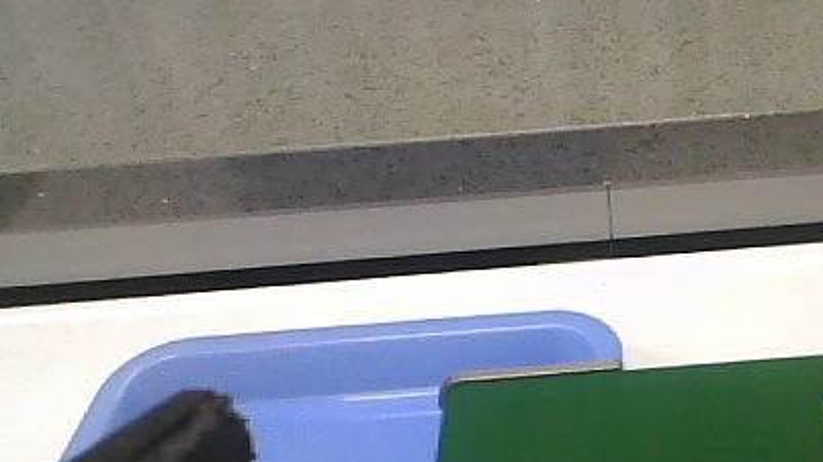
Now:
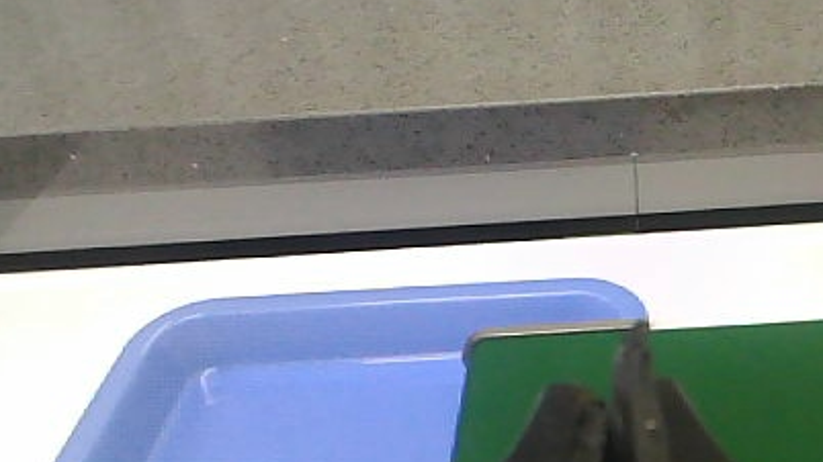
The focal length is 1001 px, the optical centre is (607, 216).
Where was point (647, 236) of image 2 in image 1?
[622, 261]
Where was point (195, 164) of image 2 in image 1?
[166, 200]
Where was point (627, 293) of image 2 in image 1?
[602, 326]
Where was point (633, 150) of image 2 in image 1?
[607, 178]
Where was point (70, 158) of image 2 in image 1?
[38, 196]
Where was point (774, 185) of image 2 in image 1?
[747, 209]
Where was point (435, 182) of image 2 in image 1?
[408, 213]
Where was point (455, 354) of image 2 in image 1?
[435, 393]
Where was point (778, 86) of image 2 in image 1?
[750, 115]
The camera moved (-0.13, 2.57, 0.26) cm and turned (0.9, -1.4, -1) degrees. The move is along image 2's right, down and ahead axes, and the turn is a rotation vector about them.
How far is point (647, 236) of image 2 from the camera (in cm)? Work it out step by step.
Same point in image 1: (622, 261)
Lens distortion: small
Without the rotation = (622, 261) rotated by (-0.9, 1.4, 1) degrees = (646, 277)
Disparity in y = 277 − 236 = 41 px
Pixels from centre = 277 − 216 = 61 px
Depth = (focal length × move down − pixels from centre × move ahead) ÷ disparity = (1001 × 2.57 − 61 × 0.26) ÷ 41 = (2572.57 − 15.86) ÷ 41 = 2556.71 ÷ 41 = 62.4 cm
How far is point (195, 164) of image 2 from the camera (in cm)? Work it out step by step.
Same point in image 1: (166, 200)
Lens distortion: small
Without the rotation = (166, 200) rotated by (-0.9, 1.4, 1) degrees = (195, 208)
Disparity in y = 208 − 164 = 44 px
Pixels from centre = 208 − 216 = -8 px
Depth = (focal length × move down − pixels from centre × move ahead) ÷ disparity = (1001 × 2.57 − (-8) × 0.26) ÷ 44 = (2572.57 − (-2.08)) ÷ 44 = 2574.65 ÷ 44 = 58.5 cm
